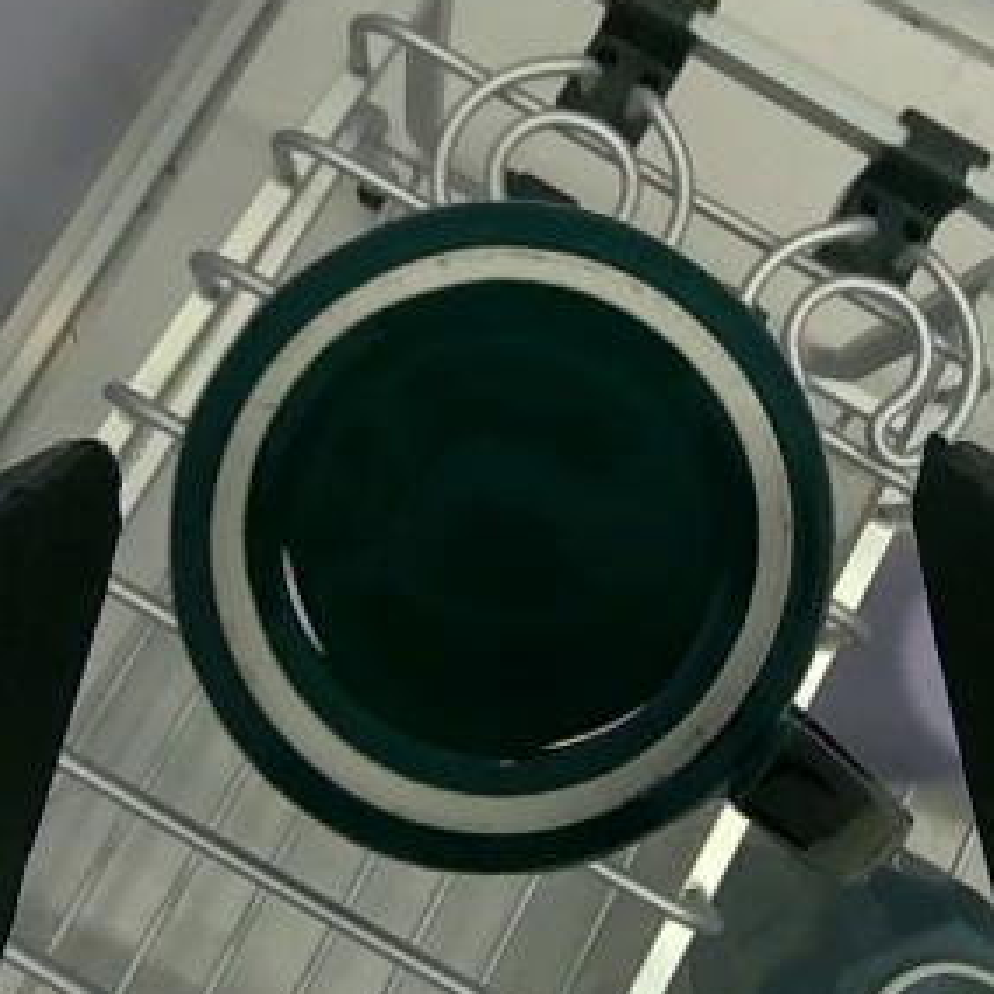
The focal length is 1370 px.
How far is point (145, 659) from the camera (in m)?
0.46
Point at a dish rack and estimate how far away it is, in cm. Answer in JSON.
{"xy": [225, 967], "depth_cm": 43.7}
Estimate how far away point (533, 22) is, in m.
0.53
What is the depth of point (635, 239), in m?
0.17
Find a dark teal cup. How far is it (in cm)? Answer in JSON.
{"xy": [505, 512], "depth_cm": 16.6}
